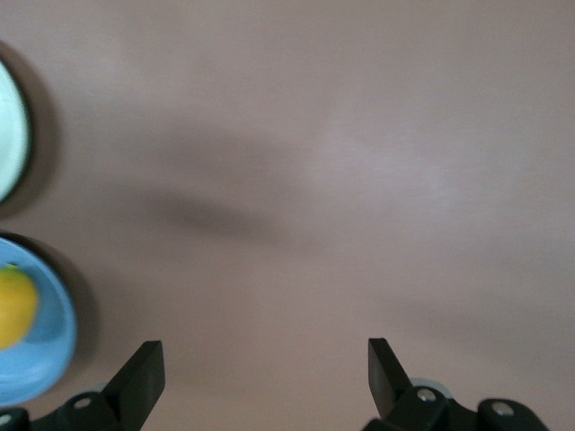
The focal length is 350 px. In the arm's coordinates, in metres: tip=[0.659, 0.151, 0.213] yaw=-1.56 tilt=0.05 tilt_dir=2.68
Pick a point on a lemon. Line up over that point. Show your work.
Lemon: pixel (13, 308)
Where the gripper would land: (282, 239)
Error right in the image ≈ -0.261 m
Error up in the image ≈ -0.053 m
Image right, in the arm's axes = (cos(yaw), sin(yaw)) = (cos(-1.56), sin(-1.56)) = (0.011, -1.000)
Image up, in the arm's axes = (-sin(yaw), cos(yaw)) = (1.000, 0.011)
Move = error right × image right + error up × image up = -0.261 × (0.011, -1.000) + (-0.053) × (1.000, 0.011) = (-0.056, 0.260) m
Goal = tip + move = (0.659, 0.151) + (-0.056, 0.260) = (0.603, 0.411) m
Length of the move = √((-0.056)² + 0.260²) = 0.266 m
Already lined up (within 0.02 m)? 0.266 ≥ 0.02, so no
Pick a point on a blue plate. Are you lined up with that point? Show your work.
Blue plate: pixel (49, 355)
Where the gripper would land: (282, 239)
Error right in the image ≈ -0.261 m
Error up in the image ≈ -0.126 m
Image right, in the arm's axes = (cos(yaw), sin(yaw)) = (cos(-1.56), sin(-1.56)) = (0.011, -1.000)
Image up, in the arm's axes = (-sin(yaw), cos(yaw)) = (1.000, 0.011)
Move = error right × image right + error up × image up = -0.261 × (0.011, -1.000) + (-0.126) × (1.000, 0.011) = (-0.129, 0.260) m
Goal = tip + move = (0.659, 0.151) + (-0.129, 0.260) = (0.530, 0.411) m
Length of the move = √((-0.129)² + 0.260²) = 0.290 m
Lined up (within 0.02 m)? 0.290 ≥ 0.02, so no
